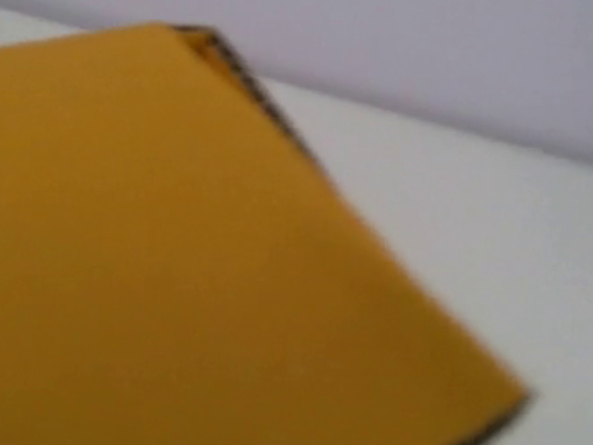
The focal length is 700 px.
(1) what depth is pixel 349,161 at
Answer in metres.
Solution: 0.433
(2) Give the depth of pixel 508,70 relative to the camera. Answer in metres.
Solution: 0.491
(3) Could you estimate how far pixel 438,4 is from the camera (metres)?
Solution: 0.432
(4) pixel 98,27 or pixel 552,237 nearer to camera
Solution: pixel 98,27
(5) Pick the farther one: pixel 563,169 or pixel 412,196.
Solution: pixel 563,169
